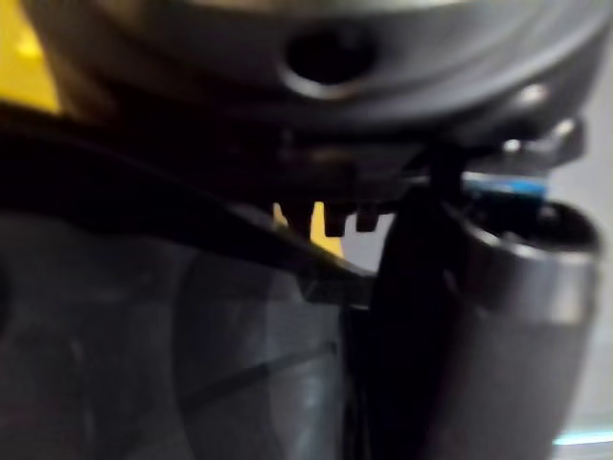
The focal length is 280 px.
- the spot at x=82, y=241 camera depth: 45 mm
- depth gap the spot at x=249, y=269 vs the spot at x=105, y=420: 22 mm
- the spot at x=240, y=279 z-depth: 62 mm
- range to the spot at x=42, y=26: 40 mm
- depth of the spot at x=556, y=418: 49 mm
